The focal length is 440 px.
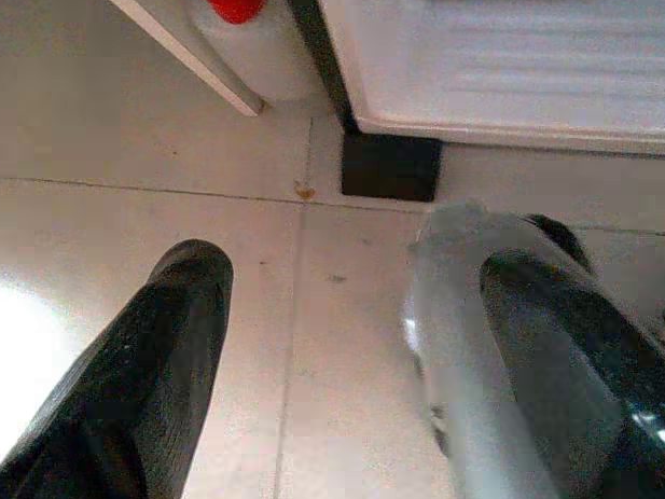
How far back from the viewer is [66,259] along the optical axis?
2.011 feet

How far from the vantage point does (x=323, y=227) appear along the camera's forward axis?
53.8cm

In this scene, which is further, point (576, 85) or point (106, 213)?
point (106, 213)

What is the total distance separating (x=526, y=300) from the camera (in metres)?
0.080

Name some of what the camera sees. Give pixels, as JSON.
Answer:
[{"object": "floor tiles", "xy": [111, 127]}]

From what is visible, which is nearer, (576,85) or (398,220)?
(576,85)

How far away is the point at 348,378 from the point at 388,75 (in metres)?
0.343

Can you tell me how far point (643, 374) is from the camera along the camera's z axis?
5.9 cm

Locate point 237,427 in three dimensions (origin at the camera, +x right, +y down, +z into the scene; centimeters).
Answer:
(-12.3, 22.9, 56.0)

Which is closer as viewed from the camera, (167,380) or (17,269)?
(167,380)

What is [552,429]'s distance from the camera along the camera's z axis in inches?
2.91

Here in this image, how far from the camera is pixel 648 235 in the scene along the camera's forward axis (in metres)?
0.465

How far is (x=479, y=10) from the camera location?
0.408 m

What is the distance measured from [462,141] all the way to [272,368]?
1.161ft

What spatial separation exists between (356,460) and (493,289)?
49.6cm

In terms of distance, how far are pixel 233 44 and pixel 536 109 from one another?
278 mm

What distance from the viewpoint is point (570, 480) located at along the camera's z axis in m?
0.070

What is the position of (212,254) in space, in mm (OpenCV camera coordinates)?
(-25, 1, 91)
